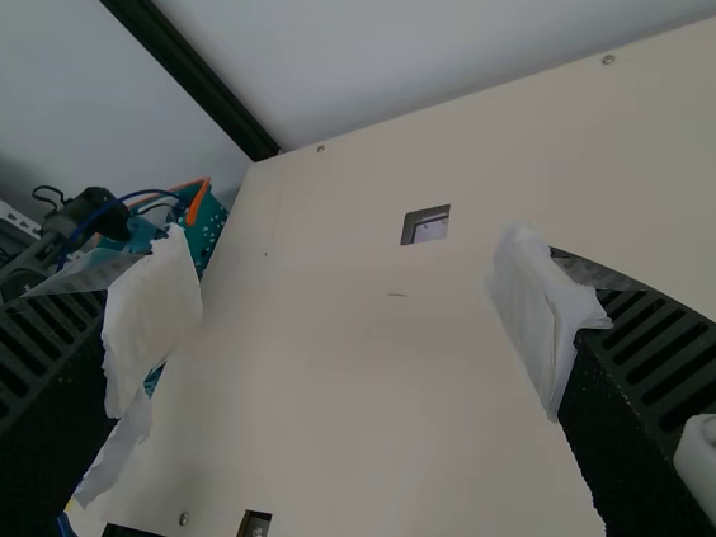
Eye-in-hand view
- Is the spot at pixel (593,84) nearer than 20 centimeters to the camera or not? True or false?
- False
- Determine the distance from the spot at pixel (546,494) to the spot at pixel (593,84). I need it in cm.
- ~45.8 centimeters
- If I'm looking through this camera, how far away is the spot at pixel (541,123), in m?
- ~0.585 meters
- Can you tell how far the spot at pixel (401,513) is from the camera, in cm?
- ~43.4 centimeters
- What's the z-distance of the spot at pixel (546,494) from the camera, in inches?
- ~15.0 inches
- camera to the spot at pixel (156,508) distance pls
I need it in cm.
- ~59.1 centimeters
